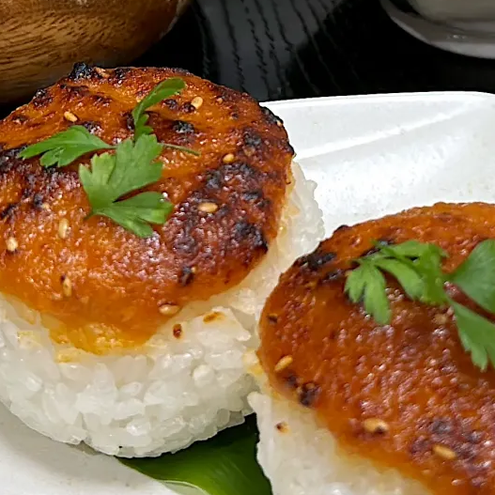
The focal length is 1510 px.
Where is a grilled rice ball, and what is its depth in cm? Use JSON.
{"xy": [113, 282], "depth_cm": 26.7}
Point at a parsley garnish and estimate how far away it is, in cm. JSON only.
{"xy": [433, 290], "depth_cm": 25.7}
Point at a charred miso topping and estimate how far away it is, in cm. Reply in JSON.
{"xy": [431, 363], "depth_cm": 25.4}
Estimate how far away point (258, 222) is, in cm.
28.1
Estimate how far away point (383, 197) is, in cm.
33.4
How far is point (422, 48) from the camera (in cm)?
40.2
